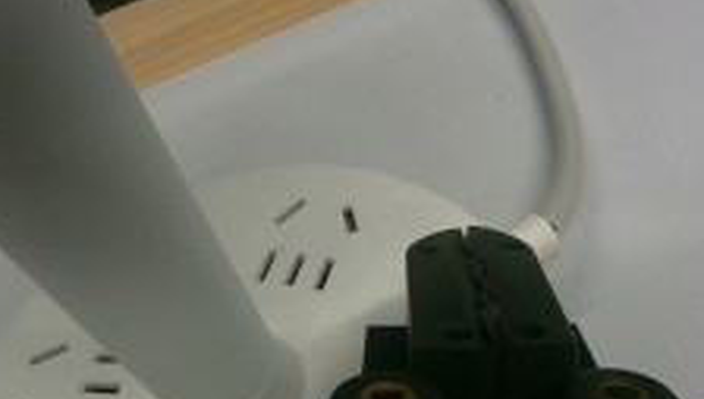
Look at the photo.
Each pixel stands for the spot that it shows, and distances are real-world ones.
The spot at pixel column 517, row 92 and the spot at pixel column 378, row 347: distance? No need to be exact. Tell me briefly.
Estimated: 5 inches.

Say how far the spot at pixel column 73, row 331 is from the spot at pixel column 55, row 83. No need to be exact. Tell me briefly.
About 3 inches, straight-line.

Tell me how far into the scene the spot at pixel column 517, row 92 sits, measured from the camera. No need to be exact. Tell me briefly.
It's 8 inches away.

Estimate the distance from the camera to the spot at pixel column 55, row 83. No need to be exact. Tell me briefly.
Depth: 3 inches.

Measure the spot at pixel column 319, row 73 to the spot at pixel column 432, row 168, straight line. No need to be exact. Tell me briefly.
Around 2 inches.

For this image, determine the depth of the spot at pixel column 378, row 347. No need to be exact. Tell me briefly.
Estimated at 3 inches.

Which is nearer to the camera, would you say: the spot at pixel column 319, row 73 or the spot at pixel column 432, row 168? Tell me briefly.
the spot at pixel column 432, row 168

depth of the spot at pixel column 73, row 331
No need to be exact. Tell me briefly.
Roughly 5 inches.

